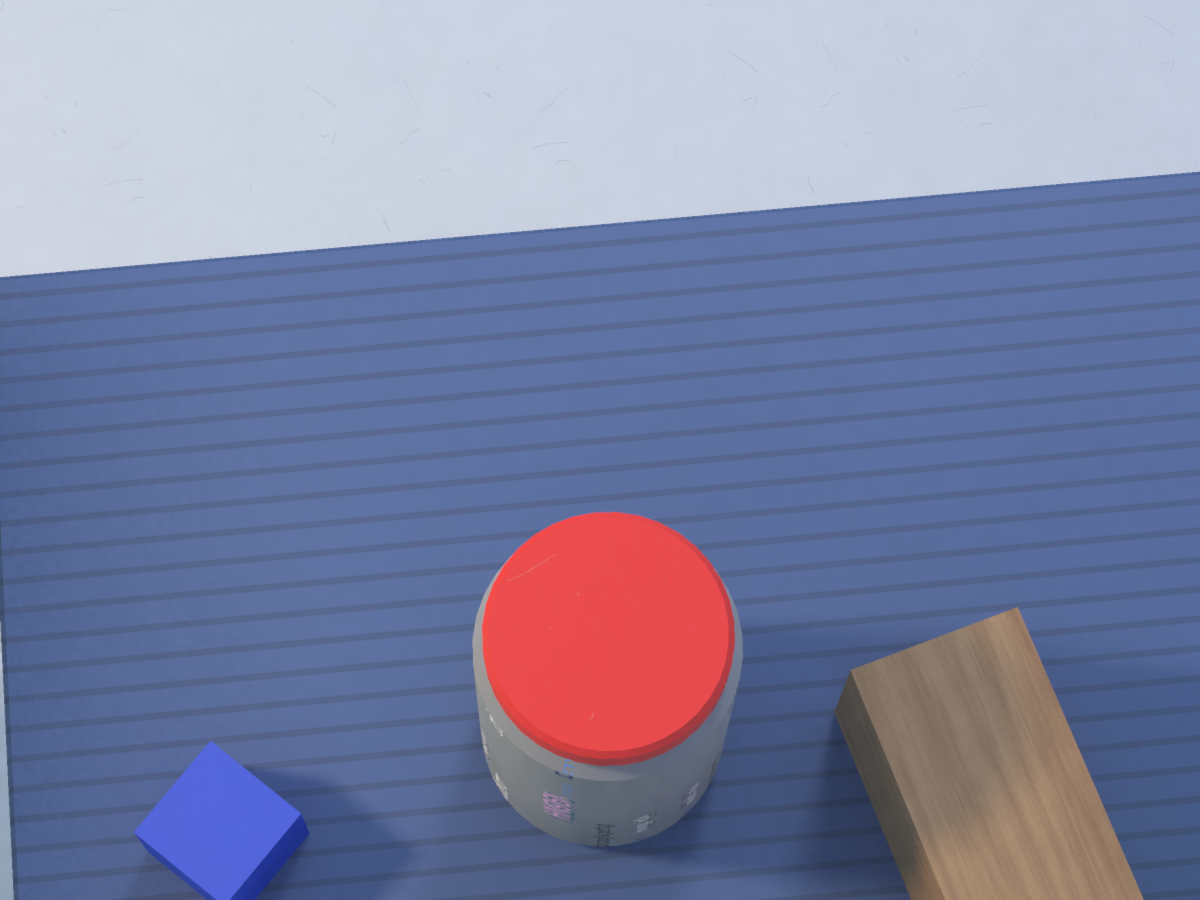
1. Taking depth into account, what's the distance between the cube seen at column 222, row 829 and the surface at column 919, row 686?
23.2 cm or so.
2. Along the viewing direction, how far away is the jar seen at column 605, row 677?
Roughly 98.9 cm.
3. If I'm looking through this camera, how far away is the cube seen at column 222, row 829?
108.3 cm from the camera.
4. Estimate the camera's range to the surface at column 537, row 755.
The surface at column 537, row 755 sits about 100.1 cm away.
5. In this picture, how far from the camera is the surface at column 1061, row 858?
Approximately 105.5 cm.
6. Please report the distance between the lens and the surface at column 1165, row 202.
It's roughly 118.9 cm from the lens.
